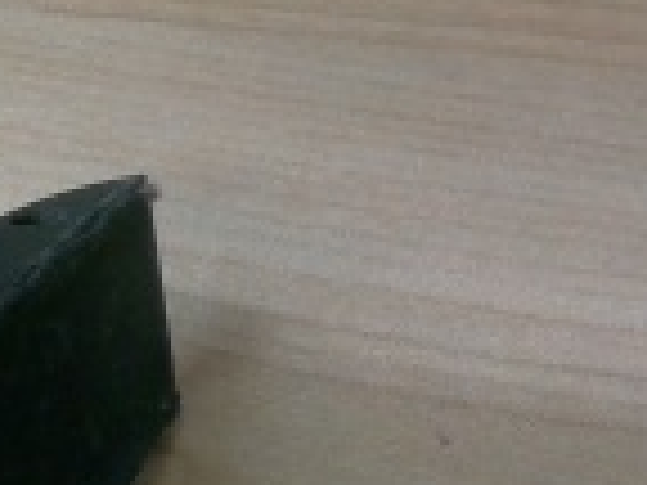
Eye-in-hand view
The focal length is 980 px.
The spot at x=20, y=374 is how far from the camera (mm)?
72
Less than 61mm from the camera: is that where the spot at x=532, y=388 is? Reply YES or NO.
NO
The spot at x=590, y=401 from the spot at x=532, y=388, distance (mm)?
6
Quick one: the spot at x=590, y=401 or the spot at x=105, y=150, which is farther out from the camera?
spot at x=105, y=150
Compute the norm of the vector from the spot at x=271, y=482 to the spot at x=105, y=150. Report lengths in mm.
42
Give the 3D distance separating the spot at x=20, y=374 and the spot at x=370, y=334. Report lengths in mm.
38
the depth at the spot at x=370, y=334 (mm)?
102
